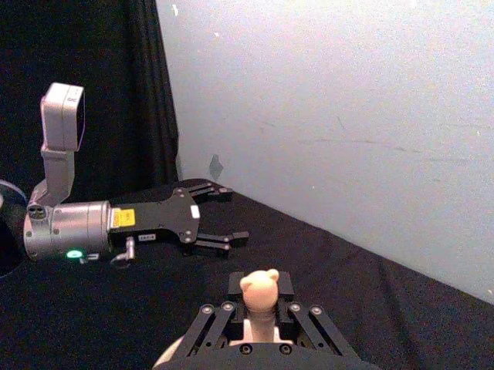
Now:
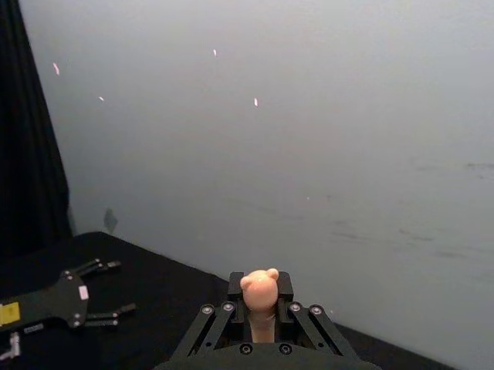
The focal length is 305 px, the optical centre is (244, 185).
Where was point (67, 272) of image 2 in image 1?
[180, 190]
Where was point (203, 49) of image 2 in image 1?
out of view
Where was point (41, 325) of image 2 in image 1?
[153, 236]
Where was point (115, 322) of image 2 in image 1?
[226, 246]
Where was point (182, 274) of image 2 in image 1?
[288, 224]
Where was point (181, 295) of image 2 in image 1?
[287, 244]
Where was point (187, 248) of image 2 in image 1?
[295, 198]
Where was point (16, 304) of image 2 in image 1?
[132, 210]
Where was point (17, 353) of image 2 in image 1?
[131, 256]
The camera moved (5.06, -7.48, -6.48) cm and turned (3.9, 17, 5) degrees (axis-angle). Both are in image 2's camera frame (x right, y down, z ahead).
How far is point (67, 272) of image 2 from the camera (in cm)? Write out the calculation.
In image 1: (180, 190)
Lens distortion: small
Corrected for the turn = (180, 190) rotated by (-3.9, -17, -5) degrees = (77, 223)
Shift in y = 223 - 272 = -49 px
Pixels from centre = 223 - 185 = 38 px
Depth = (focal length * move down - pixels from centre * move ahead) / shift = (305 * (-7.48) - 38 * (-6.48)) / (-49) = (-2281.4 - (-246.24)) / (-49) = -2035.16 / (-49) = 41.5 cm
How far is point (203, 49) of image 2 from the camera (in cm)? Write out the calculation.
In image 1: out of view, so can't triangulate
Depth by eye ~ 52.7 cm
